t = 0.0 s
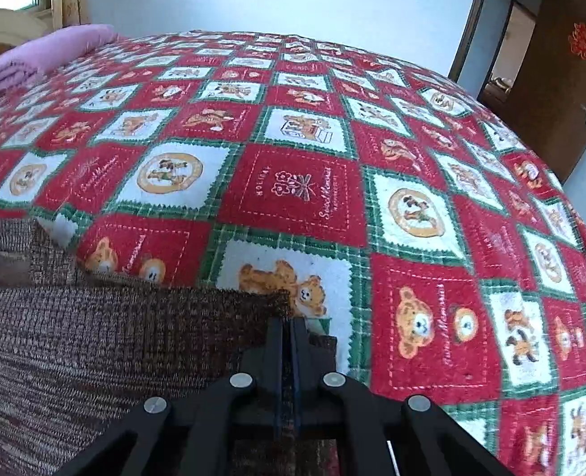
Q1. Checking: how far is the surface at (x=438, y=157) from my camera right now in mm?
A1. 278 millimeters

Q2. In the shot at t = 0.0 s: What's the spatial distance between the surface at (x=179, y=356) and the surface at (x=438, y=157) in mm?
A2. 314 millimeters

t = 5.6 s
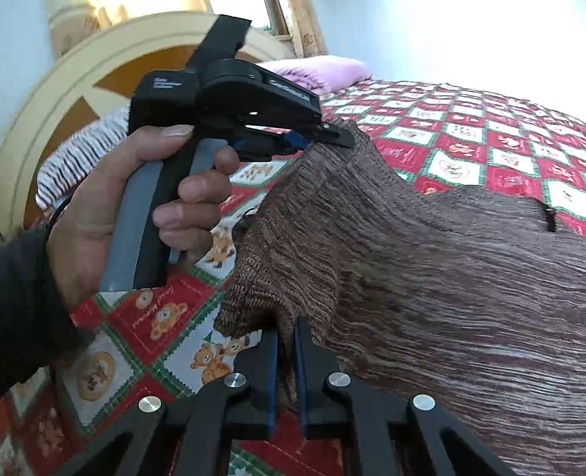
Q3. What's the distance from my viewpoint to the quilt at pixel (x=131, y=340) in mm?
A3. 198 millimeters

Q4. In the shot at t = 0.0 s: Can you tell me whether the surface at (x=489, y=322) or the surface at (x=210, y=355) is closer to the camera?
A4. The surface at (x=210, y=355)

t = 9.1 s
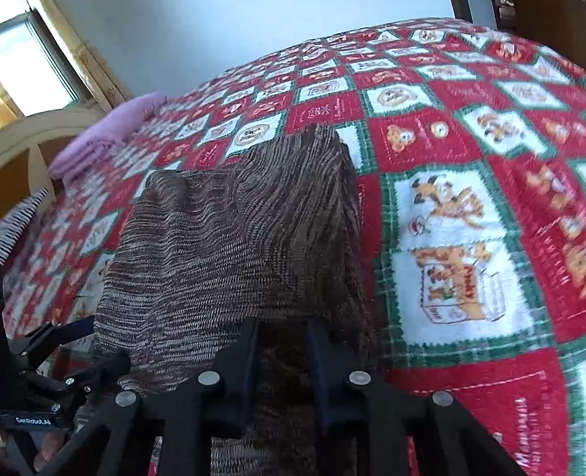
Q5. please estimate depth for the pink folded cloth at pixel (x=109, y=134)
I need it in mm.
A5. 844 millimeters

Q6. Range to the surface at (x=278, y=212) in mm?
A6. 168 millimeters

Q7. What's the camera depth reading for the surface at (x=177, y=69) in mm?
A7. 1674 millimeters

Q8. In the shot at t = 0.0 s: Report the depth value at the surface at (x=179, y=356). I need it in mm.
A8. 100 millimeters

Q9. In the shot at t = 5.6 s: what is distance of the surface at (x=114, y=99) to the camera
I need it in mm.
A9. 778 millimeters

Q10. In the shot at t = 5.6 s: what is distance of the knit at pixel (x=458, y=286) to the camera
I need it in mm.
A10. 167 millimeters

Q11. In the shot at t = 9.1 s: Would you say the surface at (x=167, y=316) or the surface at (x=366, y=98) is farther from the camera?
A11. The surface at (x=366, y=98)

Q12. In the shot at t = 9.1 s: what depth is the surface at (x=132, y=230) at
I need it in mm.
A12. 219 millimeters

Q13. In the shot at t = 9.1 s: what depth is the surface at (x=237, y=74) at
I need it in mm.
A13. 850 millimeters

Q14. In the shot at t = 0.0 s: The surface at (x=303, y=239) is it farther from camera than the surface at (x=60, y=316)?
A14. Yes

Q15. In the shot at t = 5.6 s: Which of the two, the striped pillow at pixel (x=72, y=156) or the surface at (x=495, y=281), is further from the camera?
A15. The striped pillow at pixel (x=72, y=156)

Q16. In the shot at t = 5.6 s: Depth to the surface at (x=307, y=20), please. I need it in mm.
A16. 1290 millimeters

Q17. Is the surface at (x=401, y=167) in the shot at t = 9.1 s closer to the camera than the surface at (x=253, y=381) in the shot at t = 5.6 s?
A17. No

